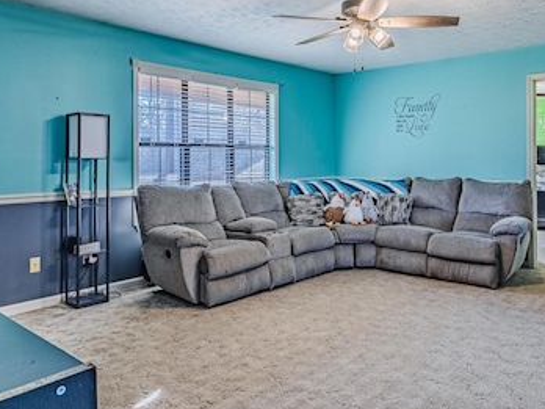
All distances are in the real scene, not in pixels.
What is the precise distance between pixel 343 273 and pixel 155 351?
233cm

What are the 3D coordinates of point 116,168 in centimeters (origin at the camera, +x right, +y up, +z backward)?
(-141, 35, -473)

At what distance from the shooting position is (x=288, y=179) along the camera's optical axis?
20.7ft

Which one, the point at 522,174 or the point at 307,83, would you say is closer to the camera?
the point at 522,174

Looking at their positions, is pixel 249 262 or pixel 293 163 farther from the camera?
pixel 293 163

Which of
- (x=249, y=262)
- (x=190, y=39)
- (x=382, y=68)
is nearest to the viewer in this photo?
(x=249, y=262)

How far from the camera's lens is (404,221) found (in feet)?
17.8

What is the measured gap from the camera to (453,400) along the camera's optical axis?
247cm

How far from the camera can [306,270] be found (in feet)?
15.8

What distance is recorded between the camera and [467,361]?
290cm

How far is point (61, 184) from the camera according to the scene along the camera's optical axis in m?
4.41

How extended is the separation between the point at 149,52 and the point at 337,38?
184 centimetres

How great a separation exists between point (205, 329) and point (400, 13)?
2884 mm

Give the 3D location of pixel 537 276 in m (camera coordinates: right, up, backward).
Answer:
(2.67, -0.73, -4.82)

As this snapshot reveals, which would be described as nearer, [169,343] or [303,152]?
[169,343]

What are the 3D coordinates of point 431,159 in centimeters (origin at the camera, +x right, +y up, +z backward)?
(198, 56, -595)

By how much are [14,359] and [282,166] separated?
17.1 feet

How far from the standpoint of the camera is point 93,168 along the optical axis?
14.9 ft

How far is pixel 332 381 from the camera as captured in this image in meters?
2.74

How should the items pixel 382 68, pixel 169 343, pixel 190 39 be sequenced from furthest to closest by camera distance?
1. pixel 382 68
2. pixel 190 39
3. pixel 169 343

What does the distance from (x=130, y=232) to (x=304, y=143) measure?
8.57 feet

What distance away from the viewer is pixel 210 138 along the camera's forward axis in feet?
18.1

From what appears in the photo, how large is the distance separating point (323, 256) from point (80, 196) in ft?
7.51
